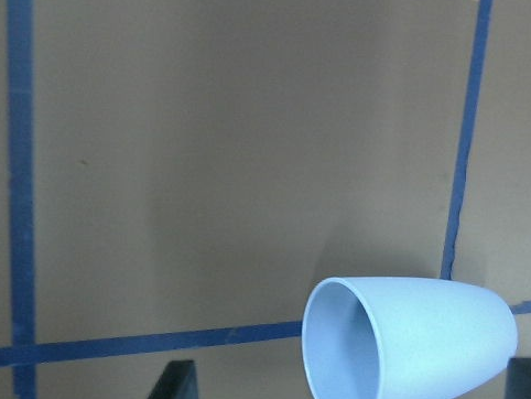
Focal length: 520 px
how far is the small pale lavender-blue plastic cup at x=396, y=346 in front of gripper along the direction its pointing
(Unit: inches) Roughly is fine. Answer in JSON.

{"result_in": 3}

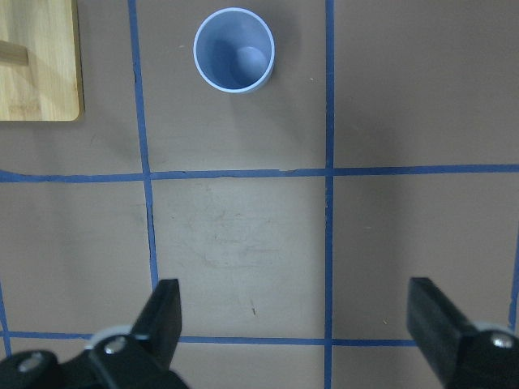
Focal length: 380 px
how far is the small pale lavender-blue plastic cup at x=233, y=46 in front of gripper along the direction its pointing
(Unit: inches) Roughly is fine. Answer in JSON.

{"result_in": 13}

